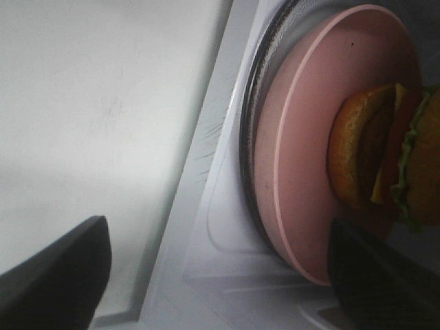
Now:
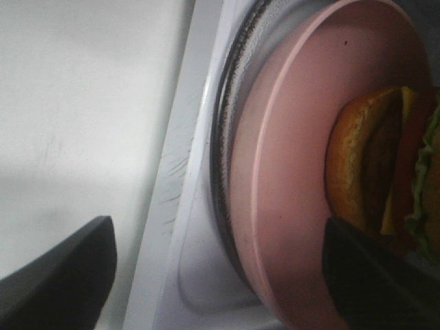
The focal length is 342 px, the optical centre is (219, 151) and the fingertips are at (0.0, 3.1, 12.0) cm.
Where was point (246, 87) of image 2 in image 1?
[271, 72]
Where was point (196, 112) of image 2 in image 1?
[231, 88]
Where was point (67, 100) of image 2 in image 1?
[128, 70]
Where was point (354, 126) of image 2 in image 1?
[355, 113]
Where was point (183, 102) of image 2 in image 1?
[219, 80]
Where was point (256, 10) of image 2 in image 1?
[284, 10]
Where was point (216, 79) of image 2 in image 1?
[249, 62]
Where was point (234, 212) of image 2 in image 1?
[257, 168]
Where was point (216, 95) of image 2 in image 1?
[249, 76]
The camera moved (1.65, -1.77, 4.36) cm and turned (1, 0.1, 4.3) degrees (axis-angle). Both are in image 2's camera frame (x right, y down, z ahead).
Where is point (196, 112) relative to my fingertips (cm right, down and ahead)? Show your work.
In image 1: (231, 88)
Lens distortion: small
Without the rotation = (231, 88) rotated by (-1, -0.1, -4.3) degrees = (226, 93)
Shift in x = 226 - 196 = 30 px
Pixels from centre = 226 - 219 = 7 px
Depth = (focal length * move right - pixels from centre * move ahead) / shift = (342 * 1.65 - 7 * 4.36) / 30 = (564.3 - 30.52) / 30 = 533.78 / 30 = 17.8 cm
Right of the camera = (x - centre x) * depth / focal length = (196 - 219) * 17.8 / 342 = -1.2 cm
Down from the camera = (y - centre y) * depth / focal length = (112 - 151) * 17.8 / 342 = -2.0 cm
From the fingertips = (right, down, depth) - fingertips = (-1.2, -2.0, 17.8) - (0.0, 3.1, 12.0) = (-1.2, -5.1, 5.8) cm
Would closing now pinch that exact spot? no
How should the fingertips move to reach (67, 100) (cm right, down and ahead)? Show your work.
In image 1: (128, 70)
Lens distortion: small
Without the rotation = (128, 70) rotated by (-1, -0.1, -4.3) degrees = (122, 83)
Shift in x = 122 - 67 = 55 px
Pixels from centre = 122 - 219 = -97 px
Depth = (focal length * move right - pixels from centre * move ahead) / shift = (342 * 1.65 - (-97) * 4.36) / 55 = (564.3 - (-422.92)) / 55 = 987.22 / 55 = 17.9 cm
Right of the camera = (x - centre x) * depth / focal length = (67 - 219) * 17.9 / 342 = -8.0 cm
Down from the camera = (y - centre y) * depth / focal length = (100 - 151) * 17.9 / 342 = -2.7 cm
From the fingertips = (right, down, depth) - fingertips = (-8.0, -2.7, 17.9) - (0.0, 3.1, 12.0) = (-8.0, -5.8, 5.9) cm
Would closing now pinch that exact spot? no
